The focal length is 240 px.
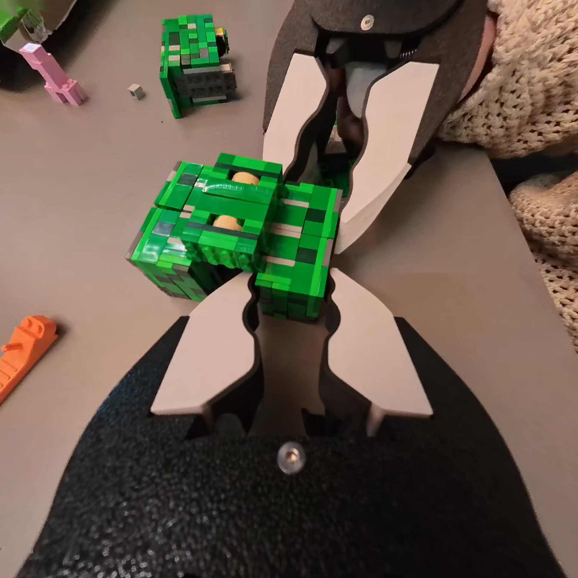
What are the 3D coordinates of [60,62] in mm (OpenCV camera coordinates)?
(-246, -244, 262)

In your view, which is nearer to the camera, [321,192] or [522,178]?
[321,192]

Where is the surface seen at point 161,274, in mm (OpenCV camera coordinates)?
(-65, -8, 123)

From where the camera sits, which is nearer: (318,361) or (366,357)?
(366,357)

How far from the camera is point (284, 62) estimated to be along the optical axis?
0.431ft

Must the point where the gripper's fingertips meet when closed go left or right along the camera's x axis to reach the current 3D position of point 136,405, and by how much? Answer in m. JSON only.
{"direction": "left", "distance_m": 0.040}

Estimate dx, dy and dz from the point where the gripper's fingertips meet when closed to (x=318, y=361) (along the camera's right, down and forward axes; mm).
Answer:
(17, 52, 1)

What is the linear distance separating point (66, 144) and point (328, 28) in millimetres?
235

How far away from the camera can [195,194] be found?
12.8 cm

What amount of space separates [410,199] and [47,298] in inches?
10.58

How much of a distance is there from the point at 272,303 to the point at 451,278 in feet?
0.417

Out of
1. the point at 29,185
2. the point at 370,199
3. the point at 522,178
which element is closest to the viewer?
the point at 370,199

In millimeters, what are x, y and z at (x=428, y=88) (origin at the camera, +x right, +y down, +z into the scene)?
(63, -90, 109)

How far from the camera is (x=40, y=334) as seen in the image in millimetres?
139

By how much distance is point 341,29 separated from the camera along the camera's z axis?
0.381ft

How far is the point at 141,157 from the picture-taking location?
0.209 meters

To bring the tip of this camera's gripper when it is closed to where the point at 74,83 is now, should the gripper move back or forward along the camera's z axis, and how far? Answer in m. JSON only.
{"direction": "forward", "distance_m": 0.082}

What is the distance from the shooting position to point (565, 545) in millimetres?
113

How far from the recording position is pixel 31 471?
12.2 cm

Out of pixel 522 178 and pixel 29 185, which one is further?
pixel 522 178

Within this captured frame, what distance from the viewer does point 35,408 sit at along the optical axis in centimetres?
13.3

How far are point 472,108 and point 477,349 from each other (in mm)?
178

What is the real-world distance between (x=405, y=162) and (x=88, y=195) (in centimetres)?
22.8

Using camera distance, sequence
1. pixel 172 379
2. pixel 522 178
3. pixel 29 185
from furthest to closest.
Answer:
1. pixel 522 178
2. pixel 29 185
3. pixel 172 379

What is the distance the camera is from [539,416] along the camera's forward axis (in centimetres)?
13.4

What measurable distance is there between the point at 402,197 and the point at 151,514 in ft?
0.729

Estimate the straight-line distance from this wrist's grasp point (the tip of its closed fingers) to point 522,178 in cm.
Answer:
33.1
